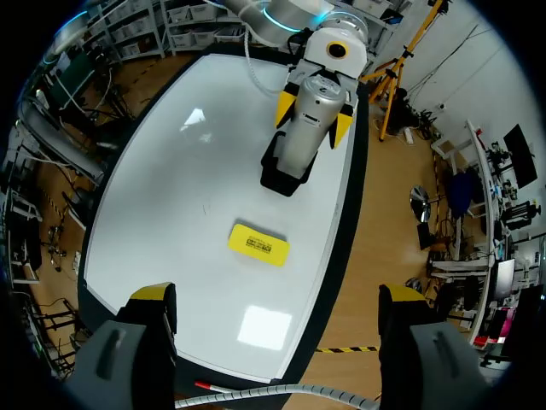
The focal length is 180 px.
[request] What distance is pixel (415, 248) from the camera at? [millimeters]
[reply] 1260mm
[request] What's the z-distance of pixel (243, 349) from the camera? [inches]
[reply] 11.4in
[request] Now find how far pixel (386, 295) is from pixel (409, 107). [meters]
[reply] 2.621m
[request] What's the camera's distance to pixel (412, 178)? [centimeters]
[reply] 142.3cm
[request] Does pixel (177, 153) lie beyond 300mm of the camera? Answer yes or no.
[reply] Yes
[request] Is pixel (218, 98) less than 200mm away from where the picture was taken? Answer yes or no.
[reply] No
